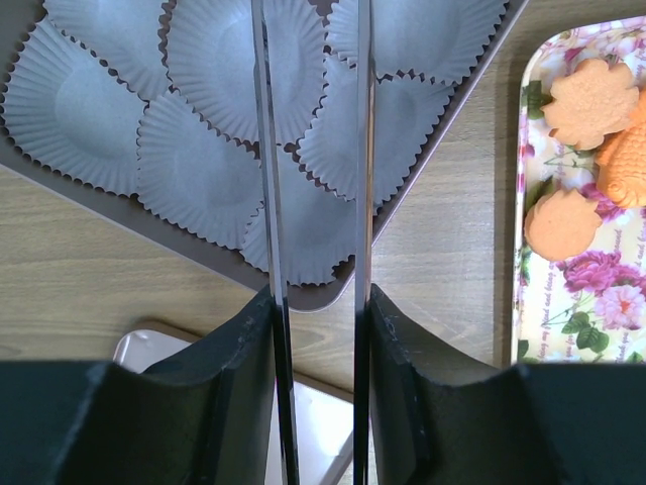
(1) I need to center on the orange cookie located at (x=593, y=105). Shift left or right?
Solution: Confirmed: right.
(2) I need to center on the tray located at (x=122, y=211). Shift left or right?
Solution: Confirmed: left.
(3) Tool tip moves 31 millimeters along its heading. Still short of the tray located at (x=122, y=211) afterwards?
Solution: Yep
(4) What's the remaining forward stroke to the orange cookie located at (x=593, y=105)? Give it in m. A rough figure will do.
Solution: Approx. 0.10 meters.
